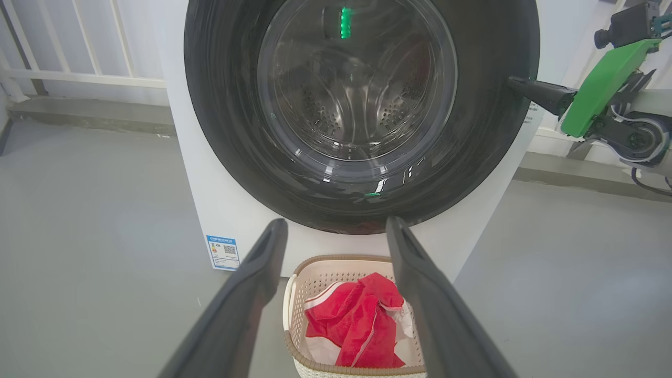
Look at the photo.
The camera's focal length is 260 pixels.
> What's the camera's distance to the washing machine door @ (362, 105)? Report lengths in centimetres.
42.3 centimetres.
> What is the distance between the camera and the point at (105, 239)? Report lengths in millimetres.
665 millimetres.
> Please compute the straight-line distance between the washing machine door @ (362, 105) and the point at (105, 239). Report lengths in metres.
0.761 metres.
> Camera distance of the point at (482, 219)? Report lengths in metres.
0.478 metres.
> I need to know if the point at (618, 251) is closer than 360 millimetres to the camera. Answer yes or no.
No.
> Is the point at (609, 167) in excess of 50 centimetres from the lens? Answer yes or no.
Yes.
